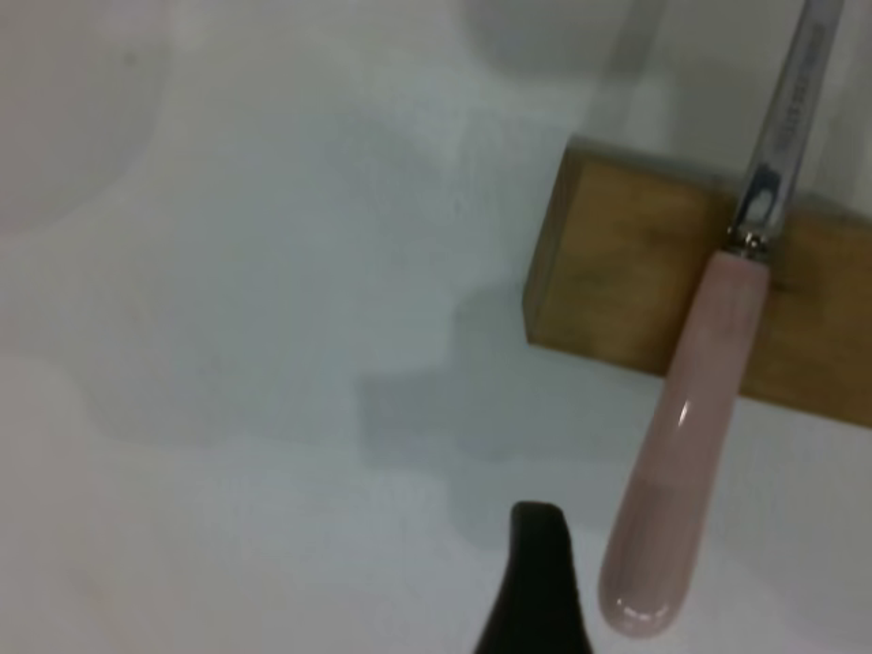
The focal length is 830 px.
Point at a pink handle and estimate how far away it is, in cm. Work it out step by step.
Location: (646, 572)
Endpoints: (646, 436), (718, 455)
Span in the image = √((718 − 646)² + (455 − 436)²) = 74 px
True span ≈ 1.2 cm
Distance = focal length × true span ÷ span in the image = 830 × 1.2 ÷ 74 = 13.5 cm
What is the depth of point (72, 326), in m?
0.18
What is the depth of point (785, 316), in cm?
14.0
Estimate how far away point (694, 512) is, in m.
0.14
